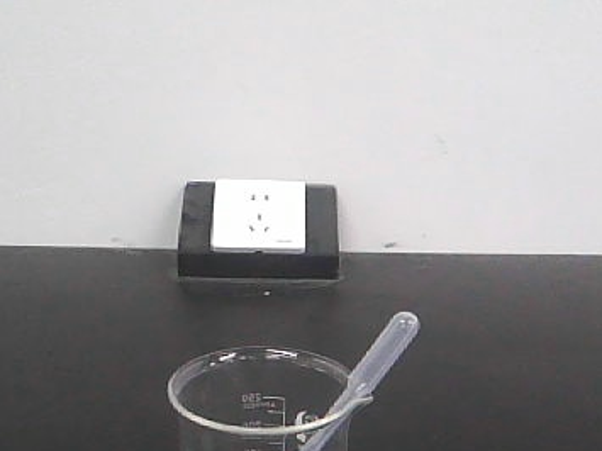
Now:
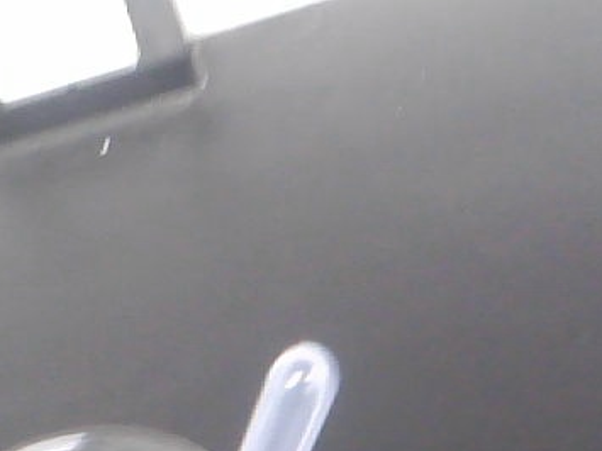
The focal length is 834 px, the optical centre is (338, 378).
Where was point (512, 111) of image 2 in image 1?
[538, 343]
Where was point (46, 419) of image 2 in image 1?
hidden
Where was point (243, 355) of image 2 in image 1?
hidden
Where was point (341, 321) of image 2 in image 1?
[393, 413]
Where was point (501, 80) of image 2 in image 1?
[536, 326]
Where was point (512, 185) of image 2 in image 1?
[523, 378]
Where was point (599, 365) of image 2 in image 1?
out of view
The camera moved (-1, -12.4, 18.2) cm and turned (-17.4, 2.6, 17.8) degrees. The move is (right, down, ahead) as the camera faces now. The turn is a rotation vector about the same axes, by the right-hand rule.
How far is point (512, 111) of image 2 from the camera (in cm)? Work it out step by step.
Match in image 1: (538, 343)
Lens distortion: small
With the camera's turn undone = (538, 343) rotated by (17.4, -2.6, -17.8) degrees = (449, 24)
Parallax in y = 24 - 111 = -87 px
Pixels from centre = 24 - 378 = -354 px
Depth = (focal length * move down - pixels from centre * move ahead) / parallax = (834 * (-12.4) - (-354) * 18.2) / (-87) = (-10341.6 - (-6442.8)) / (-87) = -3898.8 / (-87) = 44.8 cm
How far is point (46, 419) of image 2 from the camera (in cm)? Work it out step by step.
Match in image 1: hidden, so can't triangulate
Depth by eye ≈ 34.2 cm
